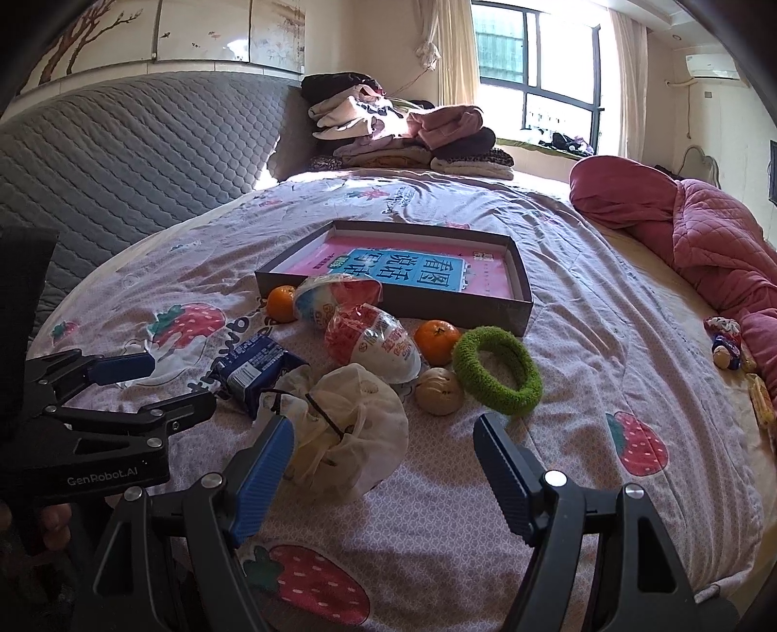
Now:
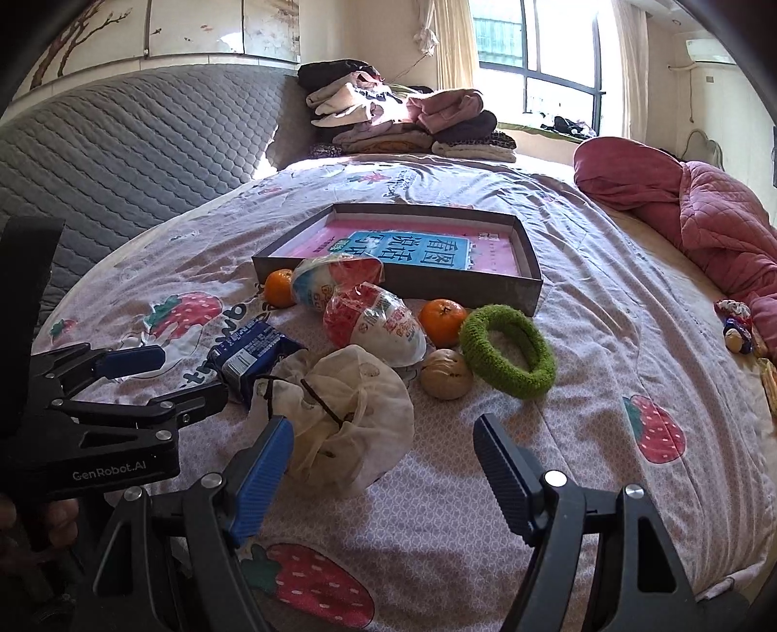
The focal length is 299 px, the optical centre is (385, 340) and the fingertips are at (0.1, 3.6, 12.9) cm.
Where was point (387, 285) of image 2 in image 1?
[385, 305]
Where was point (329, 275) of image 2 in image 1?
[330, 295]
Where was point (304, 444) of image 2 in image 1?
[308, 453]
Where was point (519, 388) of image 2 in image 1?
[507, 405]
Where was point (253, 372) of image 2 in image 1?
[257, 385]
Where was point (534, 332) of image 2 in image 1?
[523, 352]
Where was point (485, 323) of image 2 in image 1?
[477, 344]
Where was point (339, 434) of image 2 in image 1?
[340, 445]
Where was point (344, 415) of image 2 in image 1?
[345, 427]
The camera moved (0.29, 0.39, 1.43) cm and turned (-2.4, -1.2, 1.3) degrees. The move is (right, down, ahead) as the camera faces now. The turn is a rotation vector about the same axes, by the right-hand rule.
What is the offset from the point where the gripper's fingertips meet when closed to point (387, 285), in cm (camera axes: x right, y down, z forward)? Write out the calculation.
Same point in image 1: (385, 305)
Lens distortion: small
Without the rotation = (385, 305) rotated by (2.4, 1.2, -1.3) degrees = (390, 292)
Parallax in y = 292 - 285 = 7 px, too small to triangulate
Estimated depth ≈ 27.6 cm
Right of the camera = (x - centre x) * depth / focal length = (387 - 385) * 27.6 / 299 = 0.2 cm
Down from the camera = (y - centre y) * depth / focal length = (285 - 340) * 27.6 / 299 = -5.1 cm
From the fingertips = (right, down, depth) - fingertips = (0.2, -5.1, 27.6) - (0.1, 3.6, 12.9) = (0.1, -8.7, 14.7) cm
Between the fingers? no
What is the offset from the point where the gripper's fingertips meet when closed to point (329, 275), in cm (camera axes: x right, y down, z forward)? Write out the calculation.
Same point in image 1: (330, 295)
Lens distortion: small
Without the rotation = (330, 295) rotated by (2.4, 1.2, -1.3) degrees = (335, 283)
Parallax in y = 283 - 275 = 8 px, too small to triangulate
Estimated depth ≈ 22.6 cm
Right of the camera ≈ -4.4 cm
Down from the camera ≈ -5.0 cm
From the fingertips = (right, down, depth) - fingertips = (-4.4, -5.0, 22.6) - (0.1, 3.6, 12.9) = (-4.5, -8.6, 9.7) cm
Between the fingers? no
